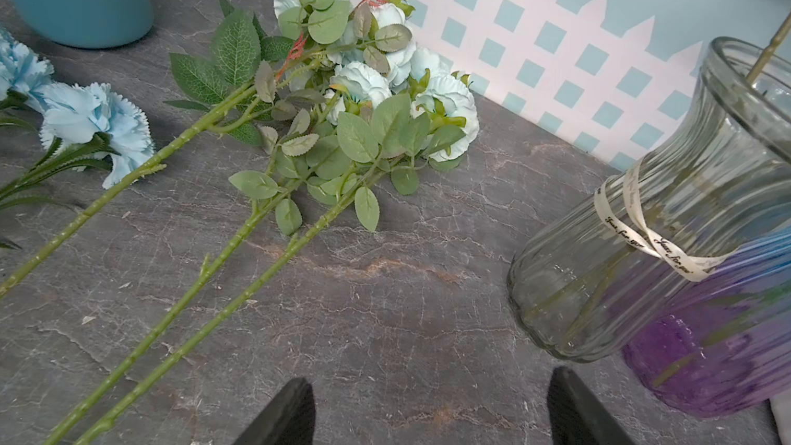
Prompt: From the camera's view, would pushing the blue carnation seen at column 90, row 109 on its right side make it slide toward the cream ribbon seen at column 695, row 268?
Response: no

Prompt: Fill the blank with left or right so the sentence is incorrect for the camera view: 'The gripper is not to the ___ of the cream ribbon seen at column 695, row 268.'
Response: left

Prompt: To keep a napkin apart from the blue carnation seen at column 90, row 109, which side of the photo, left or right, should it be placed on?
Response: right

